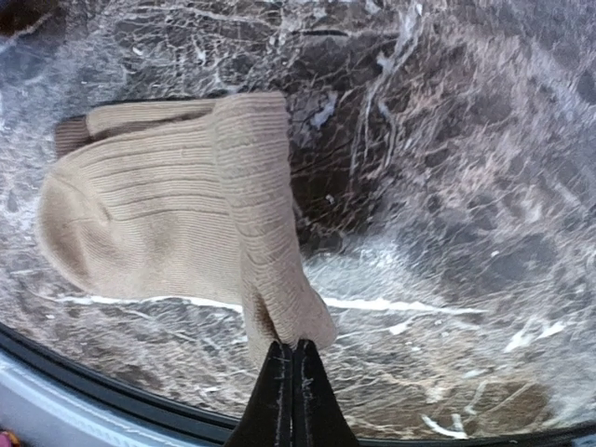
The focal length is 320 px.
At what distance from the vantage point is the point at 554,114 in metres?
0.103

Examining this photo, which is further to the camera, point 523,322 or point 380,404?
point 380,404

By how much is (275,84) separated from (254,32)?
2.4 cm

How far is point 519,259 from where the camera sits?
12.8 cm

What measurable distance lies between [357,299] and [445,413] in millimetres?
119

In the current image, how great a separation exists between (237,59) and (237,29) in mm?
13

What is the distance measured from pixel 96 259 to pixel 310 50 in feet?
0.444

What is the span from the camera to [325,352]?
160 millimetres

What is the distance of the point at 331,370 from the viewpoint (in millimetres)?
164

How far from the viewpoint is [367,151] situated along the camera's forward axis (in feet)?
0.400

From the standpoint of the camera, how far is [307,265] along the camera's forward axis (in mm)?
143

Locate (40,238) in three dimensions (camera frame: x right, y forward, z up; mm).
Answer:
(-124, 126, -7)

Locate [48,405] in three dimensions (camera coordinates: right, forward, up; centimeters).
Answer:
(-25.8, 23.7, -19.5)

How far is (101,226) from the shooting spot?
13.6cm

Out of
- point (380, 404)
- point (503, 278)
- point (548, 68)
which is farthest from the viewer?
point (380, 404)

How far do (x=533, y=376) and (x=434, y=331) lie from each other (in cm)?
10.0

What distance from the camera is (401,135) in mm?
118

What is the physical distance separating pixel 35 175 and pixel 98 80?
74 millimetres

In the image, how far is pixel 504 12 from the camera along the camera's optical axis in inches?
3.62

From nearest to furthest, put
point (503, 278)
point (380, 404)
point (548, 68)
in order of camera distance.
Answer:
point (548, 68), point (503, 278), point (380, 404)

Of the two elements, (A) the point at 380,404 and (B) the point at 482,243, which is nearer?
(B) the point at 482,243

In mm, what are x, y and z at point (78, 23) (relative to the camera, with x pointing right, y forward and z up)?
(-105, 113, 100)

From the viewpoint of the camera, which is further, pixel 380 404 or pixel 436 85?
pixel 380 404
